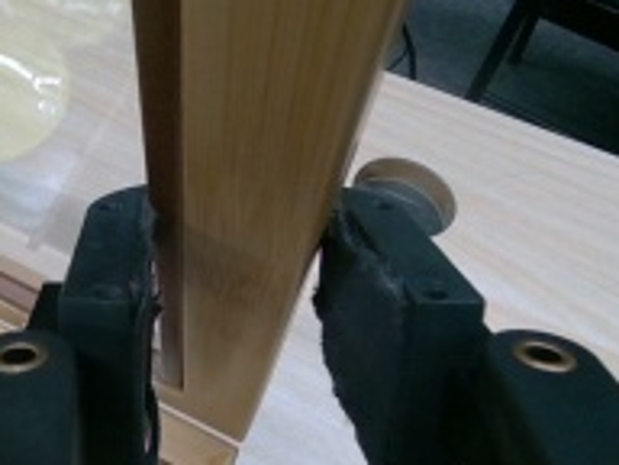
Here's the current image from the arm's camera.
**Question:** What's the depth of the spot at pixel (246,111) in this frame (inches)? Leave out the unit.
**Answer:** 2.8

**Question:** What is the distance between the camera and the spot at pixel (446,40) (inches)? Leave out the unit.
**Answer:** 58.9

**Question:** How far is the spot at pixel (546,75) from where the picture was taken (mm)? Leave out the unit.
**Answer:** 1487

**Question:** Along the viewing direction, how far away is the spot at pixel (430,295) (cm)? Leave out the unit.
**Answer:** 7.7

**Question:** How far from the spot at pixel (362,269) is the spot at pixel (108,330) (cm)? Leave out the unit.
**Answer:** 3.1

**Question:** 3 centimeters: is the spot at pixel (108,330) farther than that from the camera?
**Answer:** yep

